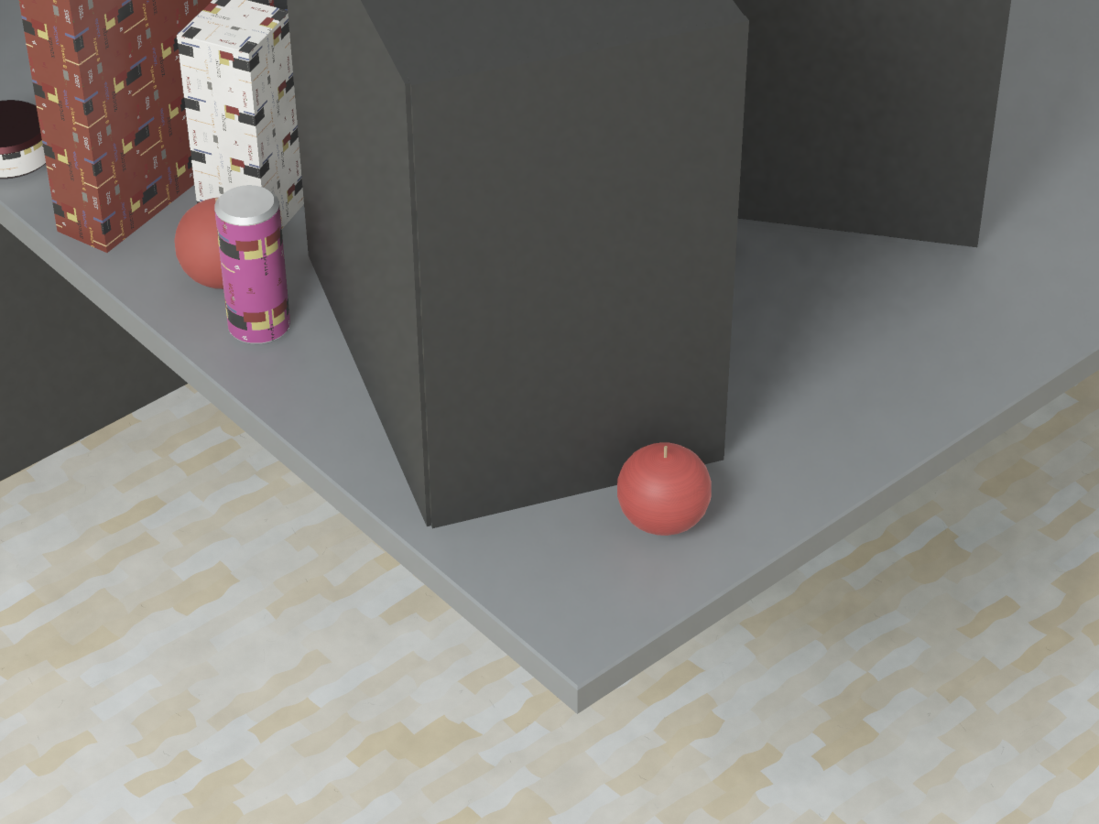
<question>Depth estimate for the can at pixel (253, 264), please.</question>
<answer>Its depth is about 208 centimetres.</answer>
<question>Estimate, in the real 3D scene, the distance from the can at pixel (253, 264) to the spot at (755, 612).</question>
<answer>~91 centimetres</answer>
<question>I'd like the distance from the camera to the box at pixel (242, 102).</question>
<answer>I'd estimate 214 centimetres.</answer>
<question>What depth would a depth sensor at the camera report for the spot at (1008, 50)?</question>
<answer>247 centimetres.</answer>
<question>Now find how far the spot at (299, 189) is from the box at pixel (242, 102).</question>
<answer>Around 15 centimetres, point to point.</answer>
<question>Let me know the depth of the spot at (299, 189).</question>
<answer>Roughly 227 centimetres.</answer>
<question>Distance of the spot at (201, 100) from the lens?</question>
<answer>216 centimetres, roughly.</answer>
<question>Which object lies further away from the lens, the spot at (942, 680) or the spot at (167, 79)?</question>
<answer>Farther: the spot at (942, 680)</answer>
